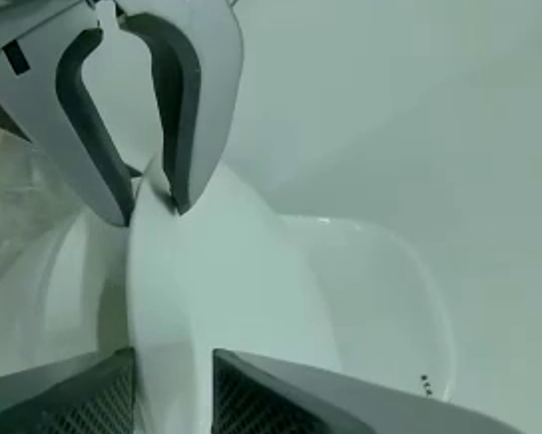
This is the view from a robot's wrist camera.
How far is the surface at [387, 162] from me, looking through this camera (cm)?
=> 94.3 centimeters
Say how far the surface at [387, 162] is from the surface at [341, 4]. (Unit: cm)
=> 49.5 centimeters
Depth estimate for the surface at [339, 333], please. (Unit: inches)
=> 19.2 inches
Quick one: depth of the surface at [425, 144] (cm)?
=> 90.0 centimeters
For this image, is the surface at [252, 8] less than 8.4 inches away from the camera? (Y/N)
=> N
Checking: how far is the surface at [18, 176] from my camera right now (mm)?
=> 513 millimeters
